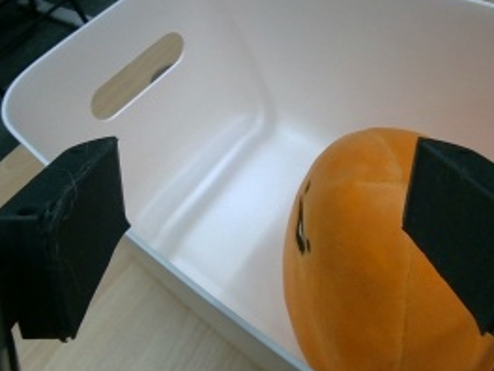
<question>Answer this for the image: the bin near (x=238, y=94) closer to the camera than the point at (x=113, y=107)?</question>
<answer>yes</answer>
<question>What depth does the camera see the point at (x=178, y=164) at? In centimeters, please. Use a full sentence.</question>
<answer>Relative to the camera, the point at (x=178, y=164) sits at a depth of 32.8 cm.</answer>
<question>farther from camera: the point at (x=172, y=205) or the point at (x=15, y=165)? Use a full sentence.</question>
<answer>In this photo, of the point at (x=172, y=205) and the point at (x=15, y=165), the more distant one is the point at (x=15, y=165).</answer>
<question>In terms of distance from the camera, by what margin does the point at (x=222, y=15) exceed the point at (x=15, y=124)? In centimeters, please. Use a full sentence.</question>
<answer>Relative to the point at (x=15, y=124), the point at (x=222, y=15) is further back by 7.7 cm.</answer>
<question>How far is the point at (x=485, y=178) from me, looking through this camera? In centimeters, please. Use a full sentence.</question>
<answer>In camera coordinates, the point at (x=485, y=178) has a depth of 8.2 cm.</answer>
